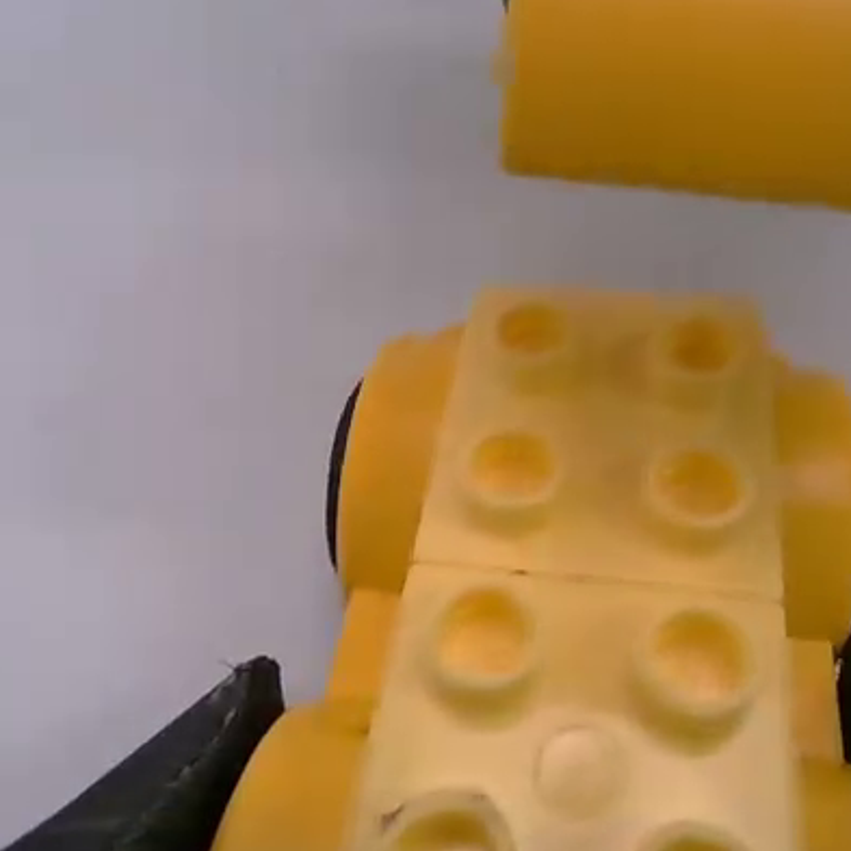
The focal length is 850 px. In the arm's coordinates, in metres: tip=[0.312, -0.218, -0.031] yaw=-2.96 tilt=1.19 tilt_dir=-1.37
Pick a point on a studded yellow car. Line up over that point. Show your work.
Studded yellow car: pixel (581, 624)
Going straight down, the gripper lands at: (538, 711)
Offset right in the image ~ 0.005 m
Offset up in the image ~ -0.006 m, after correcting for the viewing angle (in raw pixels, the point is above the landing spot)
Image right, in the arm's axes = (cos(yaw), sin(yaw)) = (cos(-2.96), sin(-2.96)) = (-0.984, -0.181)
Image up, in the arm's axes = (-sin(yaw), cos(yaw)) = (0.181, -0.984)
Move = offset right * image right + offset up * image up = 0.005 * (-0.984, -0.181) + (-0.006) * (0.181, -0.984) = (-0.006, 0.005) m
Target = tip + move = (0.312, -0.218) + (-0.006, 0.005) = (0.306, -0.213) m
Length of the move = sqrt((-0.006)**2 + 0.005**2) = 0.008 m
Lined up already (within 0.02 m)? 0.008 < 0.02, so yes
